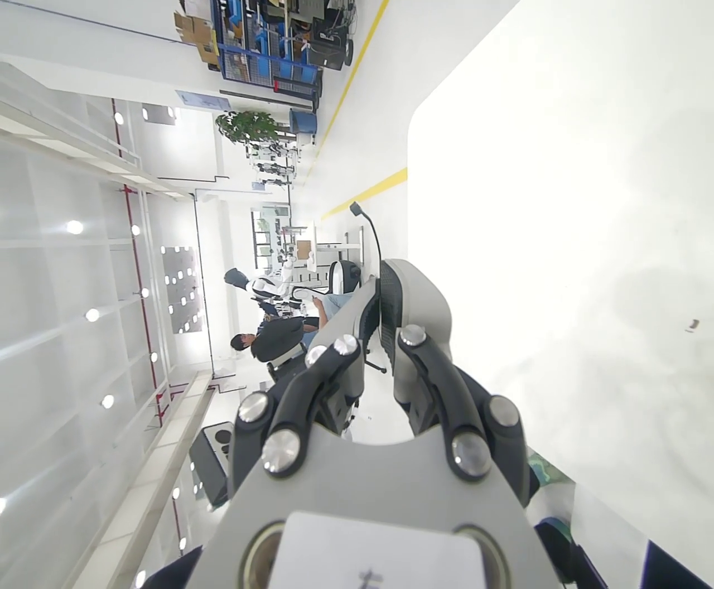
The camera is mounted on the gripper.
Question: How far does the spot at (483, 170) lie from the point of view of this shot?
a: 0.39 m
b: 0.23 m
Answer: a

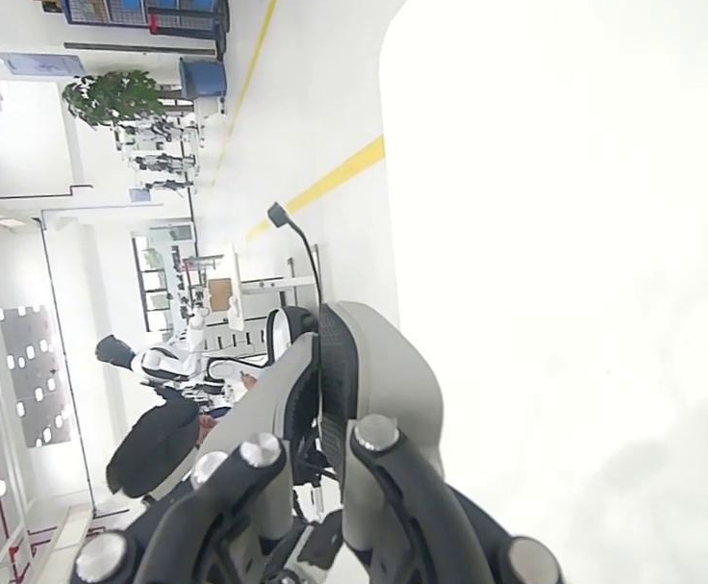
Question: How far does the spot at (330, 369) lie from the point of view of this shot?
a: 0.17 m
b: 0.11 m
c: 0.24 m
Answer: b

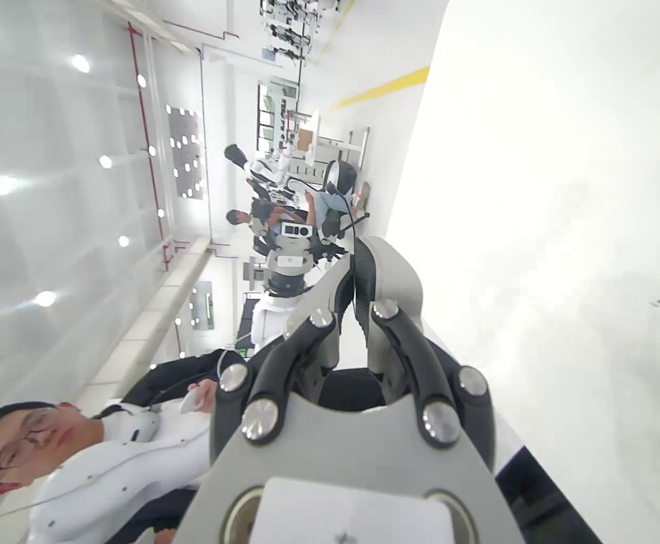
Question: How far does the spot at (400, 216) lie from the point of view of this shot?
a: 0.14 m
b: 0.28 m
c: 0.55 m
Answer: c

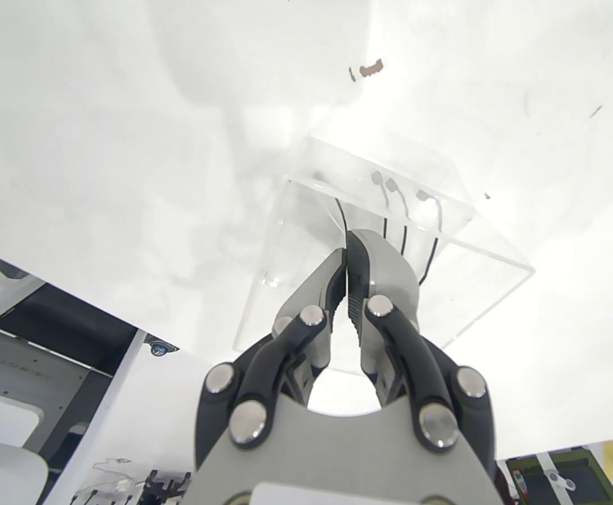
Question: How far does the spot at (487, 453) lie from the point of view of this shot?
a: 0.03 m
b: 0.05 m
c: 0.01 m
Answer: b

